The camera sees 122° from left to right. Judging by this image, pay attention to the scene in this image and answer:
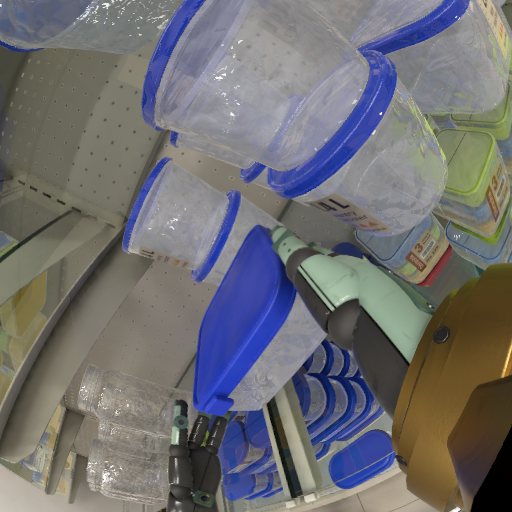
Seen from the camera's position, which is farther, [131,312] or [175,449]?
[131,312]

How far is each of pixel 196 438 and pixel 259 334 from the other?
0.142 m

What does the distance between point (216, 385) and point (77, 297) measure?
0.618ft

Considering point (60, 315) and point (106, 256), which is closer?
point (60, 315)

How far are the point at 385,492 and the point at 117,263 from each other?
4.098 feet

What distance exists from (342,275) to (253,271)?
0.113 metres

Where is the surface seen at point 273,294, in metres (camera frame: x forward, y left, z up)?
(0.136, -0.010, -0.022)

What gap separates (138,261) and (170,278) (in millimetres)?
128

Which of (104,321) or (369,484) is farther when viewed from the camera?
(369,484)

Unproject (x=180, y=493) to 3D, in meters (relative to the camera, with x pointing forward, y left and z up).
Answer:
(0.122, 0.063, -0.198)

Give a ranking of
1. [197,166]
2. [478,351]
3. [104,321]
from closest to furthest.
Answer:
[478,351] < [104,321] < [197,166]

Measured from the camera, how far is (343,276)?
0.269 ft

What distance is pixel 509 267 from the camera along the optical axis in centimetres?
3.0

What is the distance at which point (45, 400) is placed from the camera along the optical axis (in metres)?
0.108

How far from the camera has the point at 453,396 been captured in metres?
0.024

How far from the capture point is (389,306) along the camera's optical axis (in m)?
0.061

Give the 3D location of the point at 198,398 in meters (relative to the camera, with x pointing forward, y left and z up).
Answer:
(0.179, 0.050, -0.124)

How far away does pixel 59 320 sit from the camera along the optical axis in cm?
17.6

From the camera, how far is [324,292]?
3.21 inches

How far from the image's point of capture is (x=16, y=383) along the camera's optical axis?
0.303ft

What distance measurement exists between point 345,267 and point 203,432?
20.7cm

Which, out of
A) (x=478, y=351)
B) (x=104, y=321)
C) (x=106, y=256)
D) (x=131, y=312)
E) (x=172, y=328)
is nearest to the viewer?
(x=478, y=351)

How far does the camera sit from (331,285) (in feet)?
0.266
